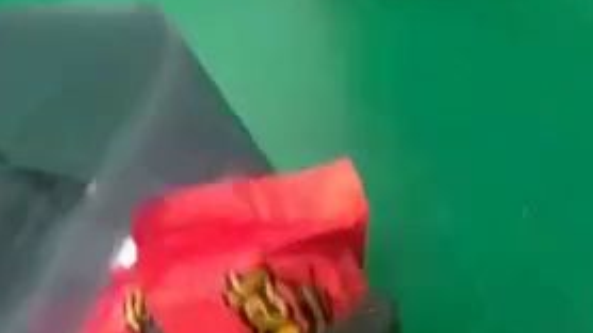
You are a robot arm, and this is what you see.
d(pixel [457, 35], the can @ [371, 129]) (cm) ... not found
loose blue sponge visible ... 0
depth at the red-orange packet @ [235, 289] (cm) ... 14.7
